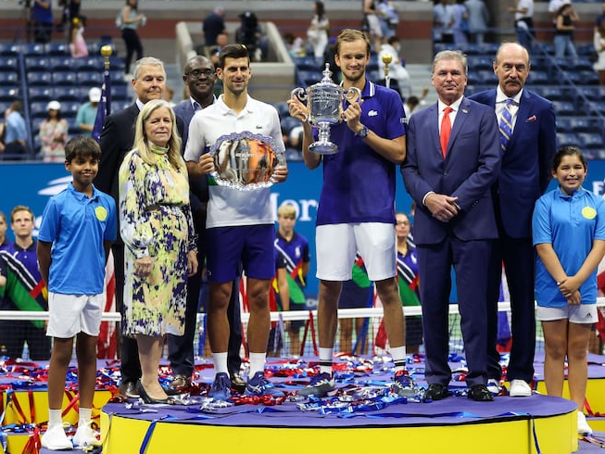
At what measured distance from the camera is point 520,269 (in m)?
8.46

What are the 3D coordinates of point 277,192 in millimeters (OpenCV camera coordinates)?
(-386, -536, 18314)

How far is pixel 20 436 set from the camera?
9.06m

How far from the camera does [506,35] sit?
2844cm

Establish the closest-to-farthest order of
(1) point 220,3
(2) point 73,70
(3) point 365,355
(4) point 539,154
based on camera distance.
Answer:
(4) point 539,154 → (3) point 365,355 → (2) point 73,70 → (1) point 220,3

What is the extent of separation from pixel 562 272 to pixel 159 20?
780 inches

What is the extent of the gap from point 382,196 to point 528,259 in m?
1.20

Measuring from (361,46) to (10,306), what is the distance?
20.4 ft

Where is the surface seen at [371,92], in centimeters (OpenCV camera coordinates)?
(47, -93, 818)

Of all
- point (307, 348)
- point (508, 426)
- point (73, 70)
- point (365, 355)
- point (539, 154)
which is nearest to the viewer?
point (508, 426)

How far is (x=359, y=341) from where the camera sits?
13505mm

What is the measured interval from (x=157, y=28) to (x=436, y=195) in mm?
19932

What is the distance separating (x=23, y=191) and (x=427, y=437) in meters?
12.2

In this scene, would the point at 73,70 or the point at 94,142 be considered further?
the point at 73,70

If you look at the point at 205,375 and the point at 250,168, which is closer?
the point at 250,168

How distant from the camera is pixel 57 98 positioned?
21974mm

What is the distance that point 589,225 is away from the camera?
27.5 ft

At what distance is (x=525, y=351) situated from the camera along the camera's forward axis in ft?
27.8

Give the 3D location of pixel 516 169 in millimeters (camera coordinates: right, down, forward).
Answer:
(1509, -408, 8377)

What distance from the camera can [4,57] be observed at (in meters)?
23.1

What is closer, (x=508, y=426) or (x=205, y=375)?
(x=508, y=426)

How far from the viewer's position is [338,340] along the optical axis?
15.2 m

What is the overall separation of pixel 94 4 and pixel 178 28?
2.28m
